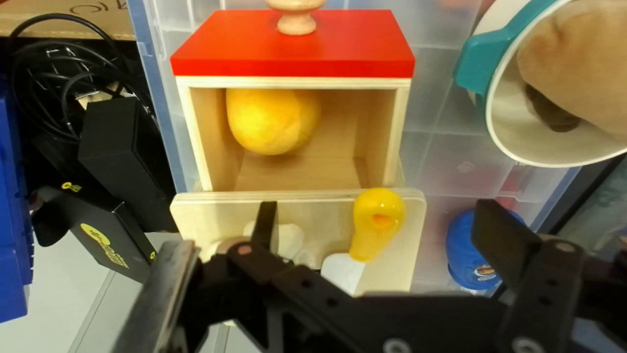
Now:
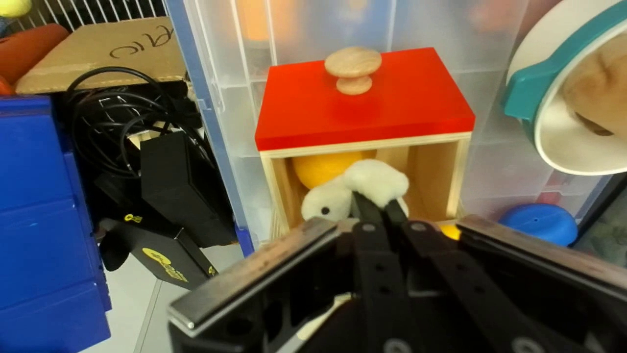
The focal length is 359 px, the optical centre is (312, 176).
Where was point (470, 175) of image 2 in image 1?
[425, 167]
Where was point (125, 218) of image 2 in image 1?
[63, 186]
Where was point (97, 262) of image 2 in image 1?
[20, 228]
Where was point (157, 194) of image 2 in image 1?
[95, 158]
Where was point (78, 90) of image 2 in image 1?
[25, 37]
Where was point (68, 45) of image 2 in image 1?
out of view
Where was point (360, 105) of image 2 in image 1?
[299, 44]
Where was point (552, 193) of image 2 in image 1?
[508, 198]
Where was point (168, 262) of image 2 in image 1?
[107, 242]
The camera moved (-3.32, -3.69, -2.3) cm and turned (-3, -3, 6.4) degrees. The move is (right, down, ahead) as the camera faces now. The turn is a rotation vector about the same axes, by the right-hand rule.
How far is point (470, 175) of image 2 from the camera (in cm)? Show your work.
Same point in image 1: (425, 167)
Lens distortion: small
Without the rotation = (425, 167) rotated by (3, 3, -6.4) degrees = (444, 134)
Shift in y = 134 - 175 = -41 px
Pixels from centre = 134 - 176 = -42 px
Depth = (focal length * move down - pixels from centre * move ahead) / shift = (359 * (-3.69) - (-42) * (-2.3)) / (-41) = (-1324.71 - 96.6) / (-41) = -1421.31 / (-41) = 34.7 cm
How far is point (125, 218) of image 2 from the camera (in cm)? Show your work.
Same point in image 1: (63, 186)
Lens distortion: small
Without the rotation = (63, 186) rotated by (3, 3, -6.4) degrees = (92, 193)
Shift in x = 92 - 125 = -33 px
Pixels from centre = 92 - 312 = -220 px
Depth = (focal length * move right - pixels from centre * move ahead) / shift = (359 * (-3.32) - (-220) * (-2.3)) / (-33) = (-1191.88 - 506) / (-33) = -1697.88 / (-33) = 51.5 cm
